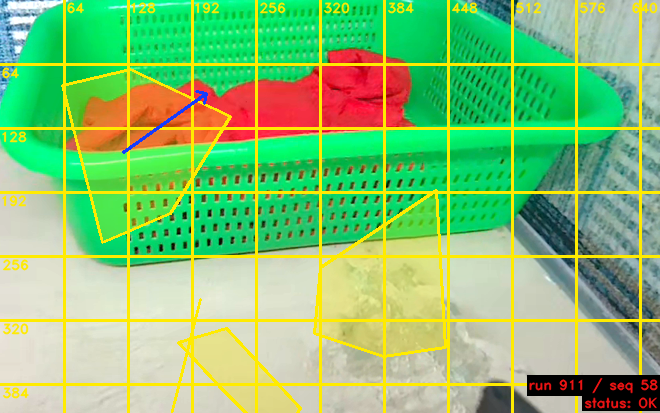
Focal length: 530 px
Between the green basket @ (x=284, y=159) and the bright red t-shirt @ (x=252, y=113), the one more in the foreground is the green basket.
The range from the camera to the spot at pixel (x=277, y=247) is 0.35 m.
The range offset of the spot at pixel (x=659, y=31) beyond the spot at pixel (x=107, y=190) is 0.10 m.
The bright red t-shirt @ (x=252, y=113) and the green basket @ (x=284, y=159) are 0.14 m apart.
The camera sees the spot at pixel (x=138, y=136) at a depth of 0.38 m.
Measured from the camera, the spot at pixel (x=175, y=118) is 0.42 m away.
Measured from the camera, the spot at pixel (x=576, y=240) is 0.45 m away.
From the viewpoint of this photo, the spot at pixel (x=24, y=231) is 0.33 m away.
